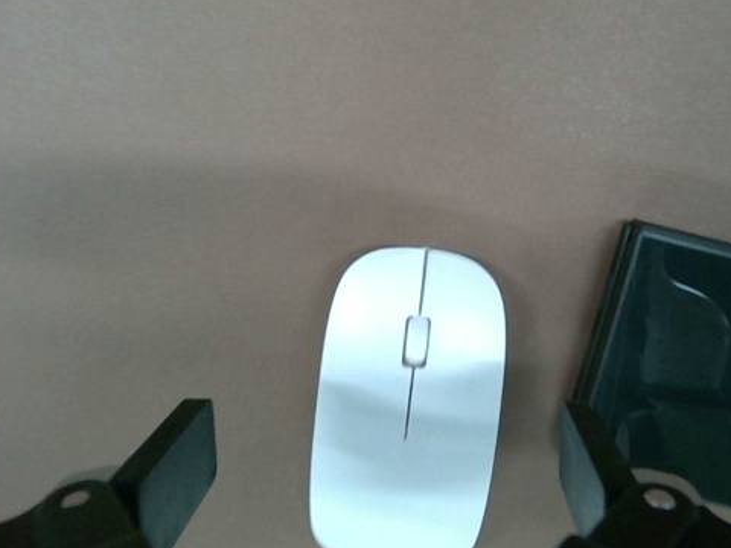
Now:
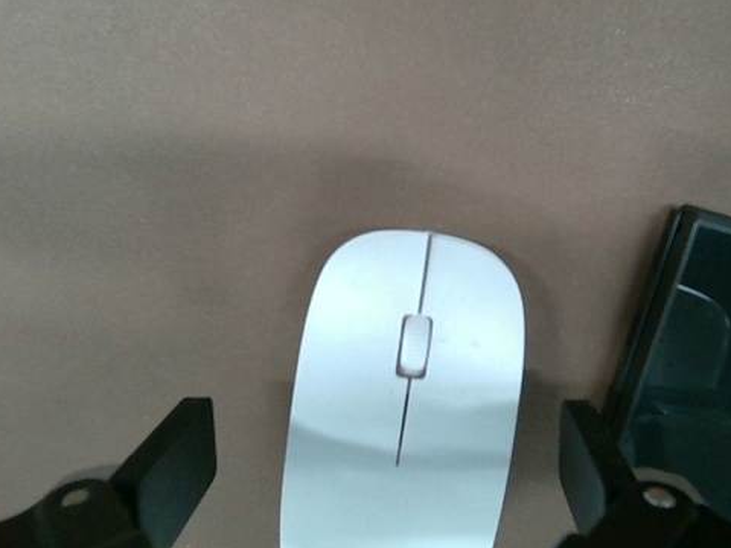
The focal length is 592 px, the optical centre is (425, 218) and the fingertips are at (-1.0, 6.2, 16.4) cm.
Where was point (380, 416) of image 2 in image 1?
[389, 398]
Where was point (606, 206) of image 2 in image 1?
[570, 222]
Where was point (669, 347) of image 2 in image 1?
[623, 337]
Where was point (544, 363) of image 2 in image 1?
[522, 352]
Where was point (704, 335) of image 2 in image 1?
[646, 329]
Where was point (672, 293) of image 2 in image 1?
[624, 292]
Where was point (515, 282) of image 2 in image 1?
[497, 287]
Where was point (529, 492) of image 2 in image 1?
[514, 464]
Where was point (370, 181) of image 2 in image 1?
[376, 208]
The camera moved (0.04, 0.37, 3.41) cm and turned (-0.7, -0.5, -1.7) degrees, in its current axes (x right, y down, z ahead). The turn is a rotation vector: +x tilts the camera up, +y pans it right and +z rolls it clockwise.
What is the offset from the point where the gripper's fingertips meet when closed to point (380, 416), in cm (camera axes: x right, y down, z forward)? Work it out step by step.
In image 1: (389, 398)
Lens distortion: small
Without the rotation = (389, 398) rotated by (0.7, 0.5, 1.7) degrees = (389, 389)
Disparity in y = 389 − 416 = -27 px
Pixels from centre = 389 − 218 = 171 px
Depth = (focal length × move down − pixels from centre × move ahead) ÷ disparity = (592 × 0.37 − 171 × 3.41) ÷ (-27) = (219.04 − 583.11) ÷ (-27) = -364.07 ÷ (-27) = 13.5 cm
Right of the camera = (x − centre x) × depth ÷ focal length = (380 − 425) × 13.5 ÷ 592 = -1.0 cm
Down from the camera = (y − centre y) × depth ÷ focal length = (416 − 218) × 13.5 ÷ 592 = 4.5 cm
Offset = (right, down, depth) − fingertips = (-1.0, 4.5, 13.5) − (-1.0, 6.2, 16.4) = (0.0, -1.7, -2.9) cm
Between the fingers? no
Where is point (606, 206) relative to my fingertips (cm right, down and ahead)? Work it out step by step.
In image 1: (570, 222)
Lens distortion: small
Without the rotation = (570, 222) rotated by (0.7, 0.5, 1.7) degrees = (575, 219)
Disparity in x = 575 − 606 = -31 px
Pixels from centre = 575 − 425 = 150 px
Depth = (focal length × move right − pixels from centre × move ahead) ÷ disparity = (592 × 0.04 − 150 × 3.41) ÷ (-31) = (23.68 − 511.5) ÷ (-31) = -487.82 ÷ (-31) = 15.7 cm
Right of the camera = (x − centre x) × depth ÷ focal length = (606 − 425) × 15.7 ÷ 592 = 4.8 cm
Down from the camera = (y − centre y) × depth ÷ focal length = (206 − 218) × 15.7 ÷ 592 = -0.3 cm
Offset = (right, down, depth) − fingertips = (4.8, -0.3, 15.7) − (-1.0, 6.2, 16.4) = (5.8, -6.5, -0.7) cm
Between the fingers? no
